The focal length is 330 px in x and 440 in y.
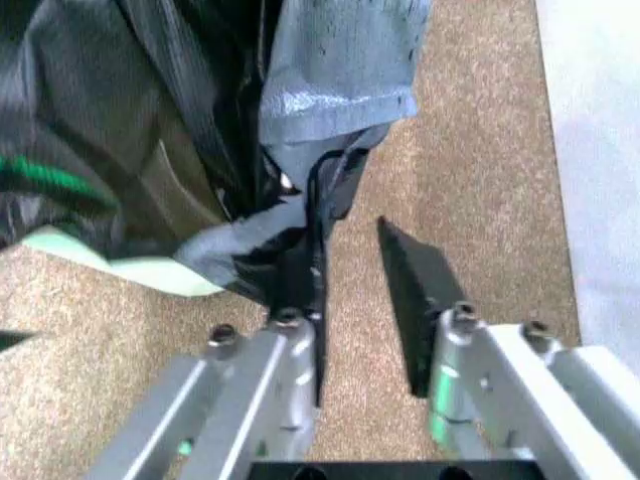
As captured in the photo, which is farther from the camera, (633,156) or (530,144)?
(530,144)

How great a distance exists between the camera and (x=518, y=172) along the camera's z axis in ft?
1.21

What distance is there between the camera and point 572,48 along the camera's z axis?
341 millimetres

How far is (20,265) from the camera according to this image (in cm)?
33.1

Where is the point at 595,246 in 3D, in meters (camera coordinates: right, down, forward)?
(0.256, 0.004, 0.303)

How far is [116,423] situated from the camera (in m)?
0.30

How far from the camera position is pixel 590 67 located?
0.32 m

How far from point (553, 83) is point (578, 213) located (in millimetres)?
121

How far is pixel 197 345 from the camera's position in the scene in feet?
1.07

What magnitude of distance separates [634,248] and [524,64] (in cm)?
20.7

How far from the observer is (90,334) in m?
0.32

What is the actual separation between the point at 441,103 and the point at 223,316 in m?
0.30

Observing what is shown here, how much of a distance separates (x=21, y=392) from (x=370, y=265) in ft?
1.17

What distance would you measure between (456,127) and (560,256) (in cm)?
15.2

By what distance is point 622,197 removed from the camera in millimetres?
275

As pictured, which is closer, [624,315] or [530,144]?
[624,315]

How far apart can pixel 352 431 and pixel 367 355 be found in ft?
0.18

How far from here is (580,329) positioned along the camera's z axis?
13.00 inches

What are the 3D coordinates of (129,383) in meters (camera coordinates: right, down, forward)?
(-0.184, 0.104, 0.309)

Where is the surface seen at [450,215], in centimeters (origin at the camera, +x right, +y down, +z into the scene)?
(14.2, -2.0, 35.8)
